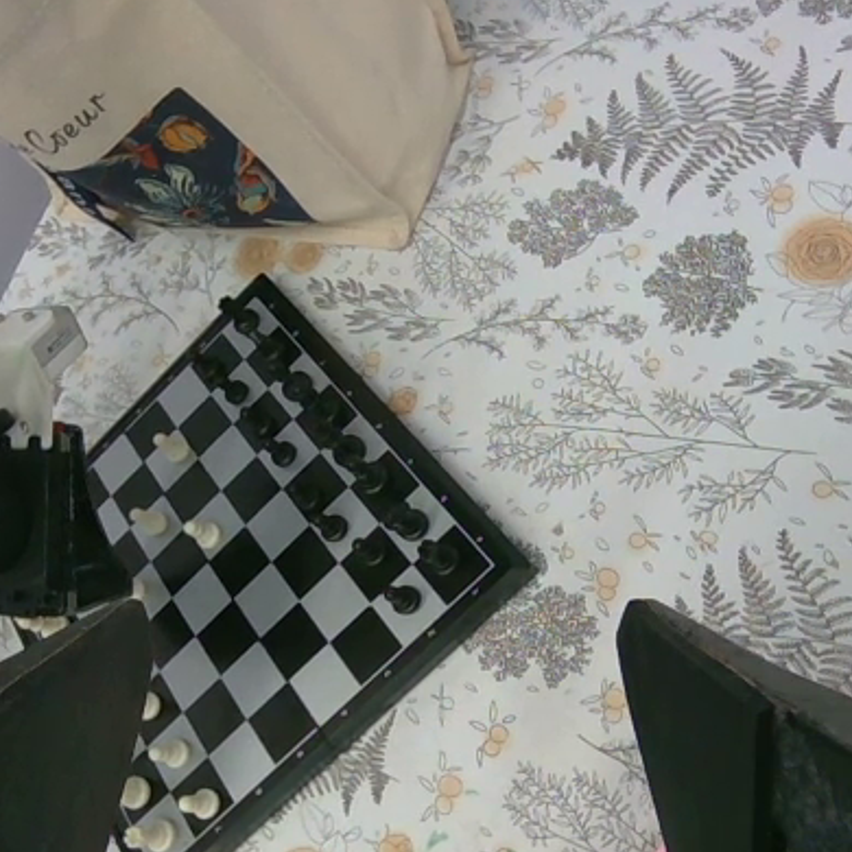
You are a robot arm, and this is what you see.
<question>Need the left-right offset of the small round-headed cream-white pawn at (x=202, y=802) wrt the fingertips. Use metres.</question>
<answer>left by 0.101</answer>
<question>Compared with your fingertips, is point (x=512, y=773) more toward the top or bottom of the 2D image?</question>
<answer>bottom</answer>
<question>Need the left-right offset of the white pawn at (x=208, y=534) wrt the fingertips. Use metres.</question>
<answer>left by 0.106</answer>
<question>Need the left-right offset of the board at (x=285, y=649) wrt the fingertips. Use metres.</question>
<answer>left by 0.055</answer>
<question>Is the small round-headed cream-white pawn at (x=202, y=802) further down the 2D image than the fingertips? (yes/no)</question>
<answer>yes</answer>
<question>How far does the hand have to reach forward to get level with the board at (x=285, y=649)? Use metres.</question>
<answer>0.170</answer>
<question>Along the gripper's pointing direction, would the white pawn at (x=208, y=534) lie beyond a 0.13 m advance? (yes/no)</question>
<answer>yes</answer>
